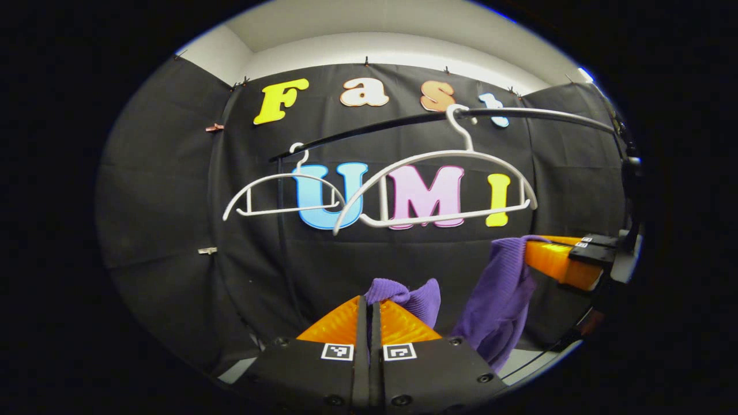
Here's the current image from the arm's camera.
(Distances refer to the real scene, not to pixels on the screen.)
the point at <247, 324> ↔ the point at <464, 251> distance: 132.9 cm
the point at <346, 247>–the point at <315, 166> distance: 40.4 cm
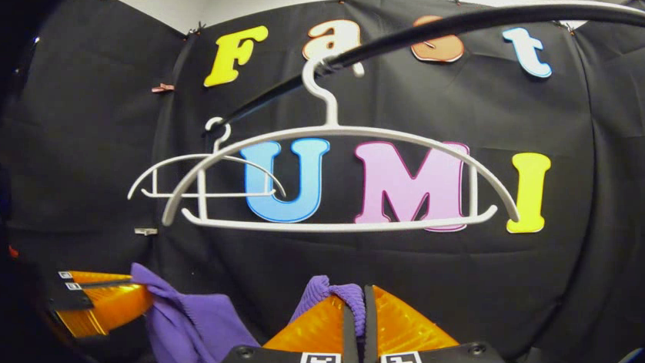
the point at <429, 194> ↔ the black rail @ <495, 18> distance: 60.6 cm
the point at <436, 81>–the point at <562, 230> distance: 74.1 cm
